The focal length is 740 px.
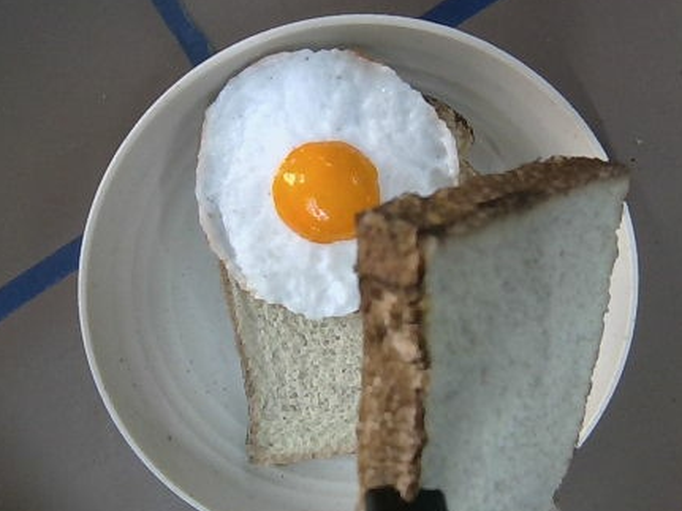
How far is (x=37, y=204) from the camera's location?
0.276 meters

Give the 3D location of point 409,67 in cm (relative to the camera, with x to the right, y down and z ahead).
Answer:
(2.4, -6.6, 25.9)

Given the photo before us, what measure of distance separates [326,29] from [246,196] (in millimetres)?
62

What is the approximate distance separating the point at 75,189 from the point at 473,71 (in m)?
0.151

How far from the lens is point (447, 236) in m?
0.138

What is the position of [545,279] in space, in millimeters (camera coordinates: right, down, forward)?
(46, 5, 164)

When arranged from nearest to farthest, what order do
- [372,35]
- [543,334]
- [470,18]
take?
[543,334], [372,35], [470,18]

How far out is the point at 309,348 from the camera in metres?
0.272

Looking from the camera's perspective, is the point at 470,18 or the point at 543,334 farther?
the point at 470,18

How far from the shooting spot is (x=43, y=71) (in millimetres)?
267

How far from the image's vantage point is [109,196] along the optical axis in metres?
0.249

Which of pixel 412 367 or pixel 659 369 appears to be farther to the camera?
pixel 659 369

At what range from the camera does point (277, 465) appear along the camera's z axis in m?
0.291

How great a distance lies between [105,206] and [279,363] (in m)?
0.083

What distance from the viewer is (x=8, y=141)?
10.67 inches

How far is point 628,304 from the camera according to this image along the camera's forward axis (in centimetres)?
26.4

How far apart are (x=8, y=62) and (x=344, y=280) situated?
0.143 metres

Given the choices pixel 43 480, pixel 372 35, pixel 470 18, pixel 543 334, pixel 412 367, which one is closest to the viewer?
pixel 412 367

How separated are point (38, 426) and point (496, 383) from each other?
20.8 centimetres

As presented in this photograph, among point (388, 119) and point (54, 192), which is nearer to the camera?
point (388, 119)

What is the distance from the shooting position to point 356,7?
267 millimetres

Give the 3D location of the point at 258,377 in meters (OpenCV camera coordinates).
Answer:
(-0.031, 0.045, 0.273)
